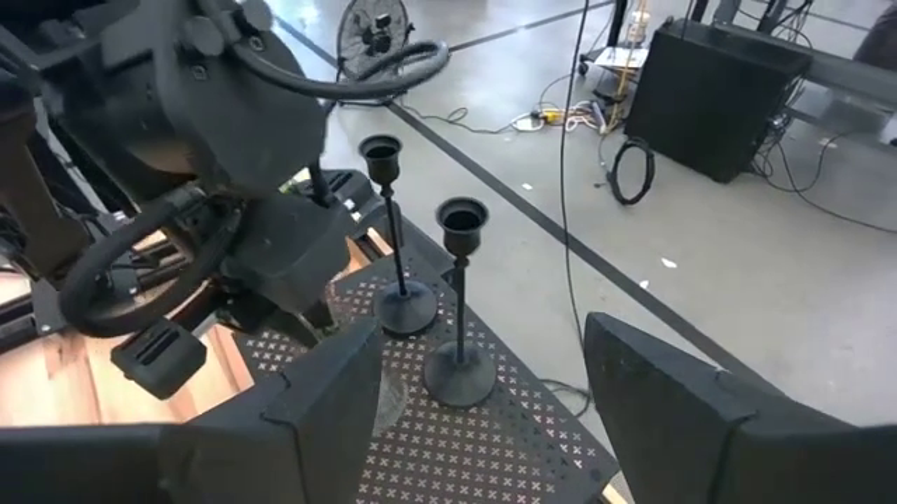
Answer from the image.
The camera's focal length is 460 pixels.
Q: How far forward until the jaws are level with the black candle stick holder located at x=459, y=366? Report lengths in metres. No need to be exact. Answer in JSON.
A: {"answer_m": 0.26}
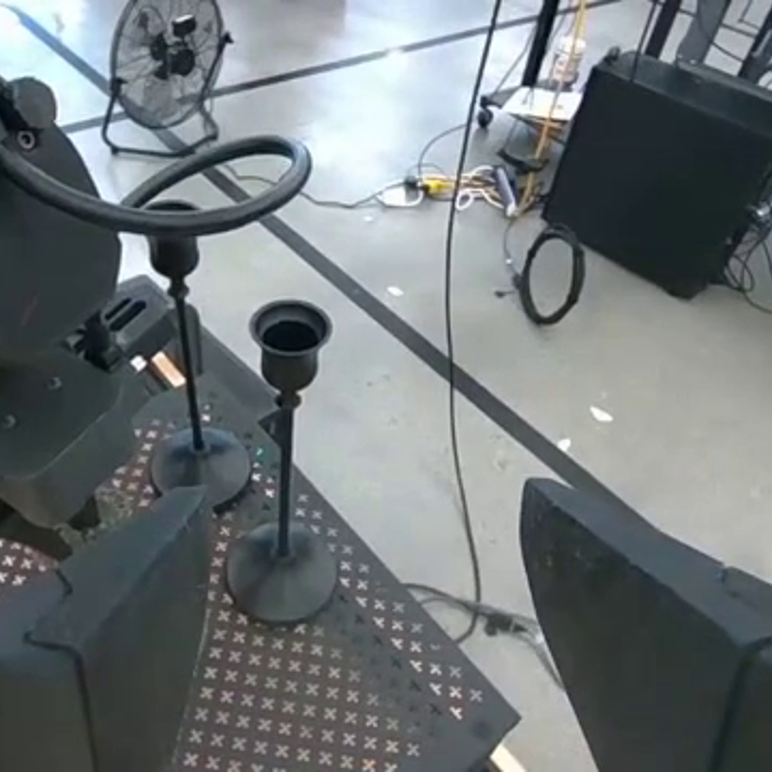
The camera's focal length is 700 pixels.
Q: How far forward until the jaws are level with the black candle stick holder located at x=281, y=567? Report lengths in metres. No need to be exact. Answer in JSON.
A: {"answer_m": 0.26}
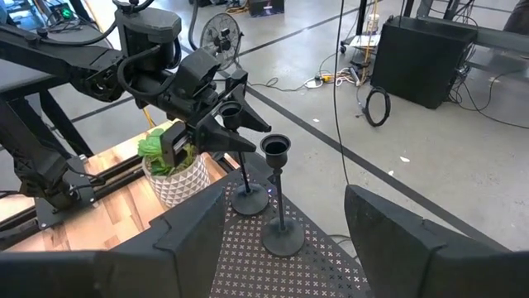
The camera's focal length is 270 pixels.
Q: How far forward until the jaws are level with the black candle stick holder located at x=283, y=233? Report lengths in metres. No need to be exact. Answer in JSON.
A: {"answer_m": 0.25}
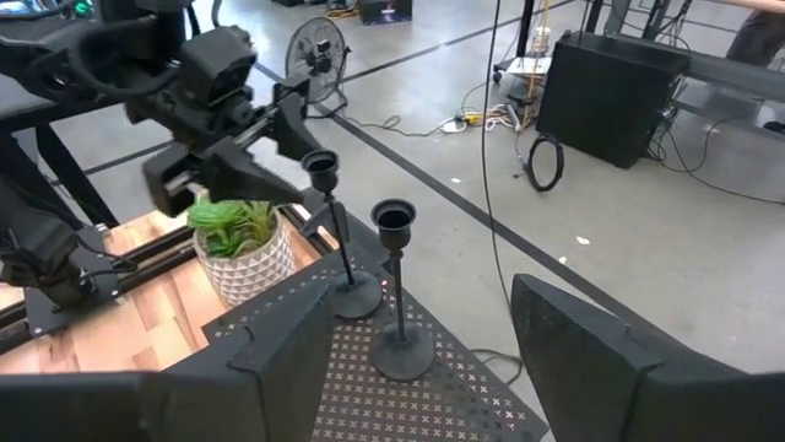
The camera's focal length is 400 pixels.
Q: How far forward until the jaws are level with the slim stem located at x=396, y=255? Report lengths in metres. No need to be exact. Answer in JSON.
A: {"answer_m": 0.19}
